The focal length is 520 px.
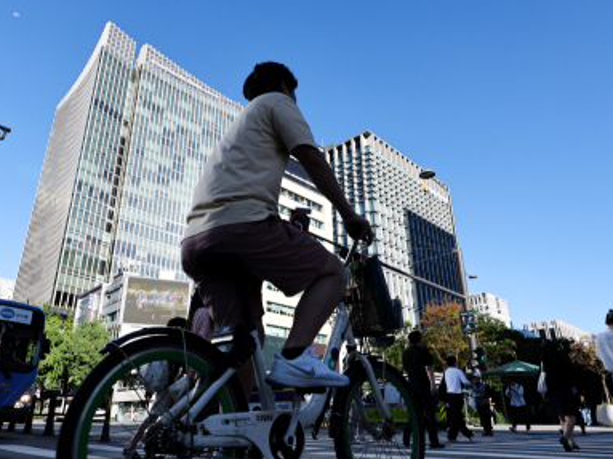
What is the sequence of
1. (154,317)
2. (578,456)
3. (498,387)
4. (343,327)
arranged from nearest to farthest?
(343,327) → (578,456) → (498,387) → (154,317)

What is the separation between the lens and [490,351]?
39.3 metres

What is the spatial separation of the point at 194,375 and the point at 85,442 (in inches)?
17.4

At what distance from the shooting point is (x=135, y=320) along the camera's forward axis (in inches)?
2606

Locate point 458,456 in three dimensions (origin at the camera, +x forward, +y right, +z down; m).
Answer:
(5.81, 1.74, 2.59)

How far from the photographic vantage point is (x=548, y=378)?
322 inches

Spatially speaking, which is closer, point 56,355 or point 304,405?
point 304,405

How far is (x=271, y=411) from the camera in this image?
2.06 meters

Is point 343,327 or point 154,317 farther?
point 154,317

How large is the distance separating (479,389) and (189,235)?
1297cm

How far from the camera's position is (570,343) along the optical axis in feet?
175

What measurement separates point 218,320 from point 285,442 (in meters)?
0.56

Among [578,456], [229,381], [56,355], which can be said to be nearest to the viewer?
[229,381]

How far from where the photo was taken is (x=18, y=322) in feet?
38.7

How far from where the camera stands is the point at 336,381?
2322mm

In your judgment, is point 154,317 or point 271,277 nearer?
point 271,277

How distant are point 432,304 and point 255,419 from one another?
43925 mm

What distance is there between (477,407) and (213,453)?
42.4 ft

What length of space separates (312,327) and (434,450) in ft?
19.4

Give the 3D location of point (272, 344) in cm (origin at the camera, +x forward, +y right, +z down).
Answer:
(5934, -379, 1327)

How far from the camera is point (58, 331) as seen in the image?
162 feet

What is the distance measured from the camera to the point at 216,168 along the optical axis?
7.58 ft

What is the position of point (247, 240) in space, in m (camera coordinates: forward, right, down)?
(2.10, -0.24, 0.05)
